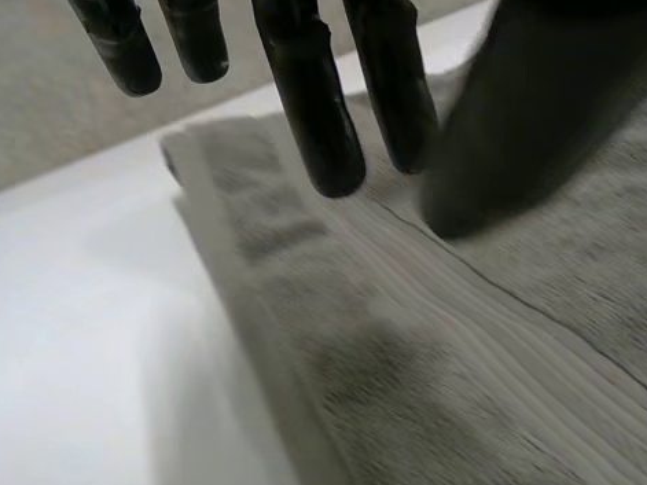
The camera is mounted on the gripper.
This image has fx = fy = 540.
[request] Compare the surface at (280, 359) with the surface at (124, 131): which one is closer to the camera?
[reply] surface at (280, 359)
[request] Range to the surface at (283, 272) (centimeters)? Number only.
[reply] 28.8
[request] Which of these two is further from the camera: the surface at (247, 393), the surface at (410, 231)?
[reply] surface at (410, 231)
